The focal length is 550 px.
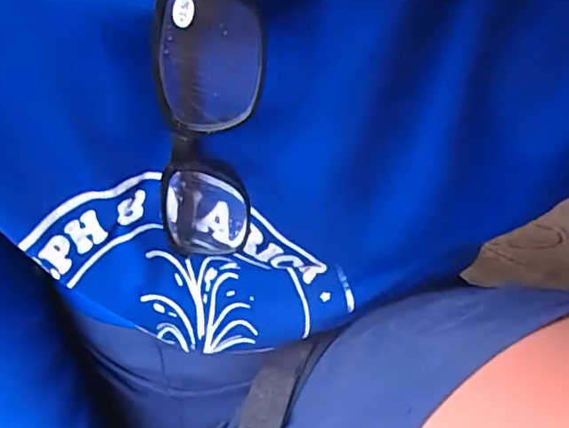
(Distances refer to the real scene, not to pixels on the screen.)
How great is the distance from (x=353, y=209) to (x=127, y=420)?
0.812 feet

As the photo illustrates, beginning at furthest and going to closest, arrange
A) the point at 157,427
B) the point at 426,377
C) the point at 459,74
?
the point at 157,427 > the point at 426,377 > the point at 459,74

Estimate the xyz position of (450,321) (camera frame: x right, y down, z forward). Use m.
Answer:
(0.072, 0.047, 0.244)

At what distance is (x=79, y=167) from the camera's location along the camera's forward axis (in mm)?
237

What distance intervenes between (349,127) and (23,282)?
25.7 cm

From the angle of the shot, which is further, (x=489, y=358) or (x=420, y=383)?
(x=420, y=383)

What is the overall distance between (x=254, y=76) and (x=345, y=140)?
44mm

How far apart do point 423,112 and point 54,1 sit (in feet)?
0.45

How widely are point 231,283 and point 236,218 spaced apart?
0.05m

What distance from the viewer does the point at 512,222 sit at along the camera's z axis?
0.26m

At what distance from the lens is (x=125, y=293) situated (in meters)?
0.27

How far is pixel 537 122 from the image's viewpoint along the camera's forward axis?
201 millimetres

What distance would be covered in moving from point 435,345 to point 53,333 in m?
0.26

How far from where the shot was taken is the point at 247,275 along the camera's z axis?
29.5cm

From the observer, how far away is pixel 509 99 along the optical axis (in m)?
0.20

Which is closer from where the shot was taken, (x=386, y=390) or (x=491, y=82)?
(x=491, y=82)

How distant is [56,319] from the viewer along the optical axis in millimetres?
366

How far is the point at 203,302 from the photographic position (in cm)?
28.3

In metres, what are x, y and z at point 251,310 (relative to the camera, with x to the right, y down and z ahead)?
(-0.018, 0.052, 0.293)

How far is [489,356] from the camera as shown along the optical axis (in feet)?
0.65

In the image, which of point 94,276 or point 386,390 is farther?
point 94,276

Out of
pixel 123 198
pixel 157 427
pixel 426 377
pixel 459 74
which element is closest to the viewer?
pixel 459 74

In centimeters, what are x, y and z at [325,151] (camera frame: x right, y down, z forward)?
(1.5, -2.4, 21.9)
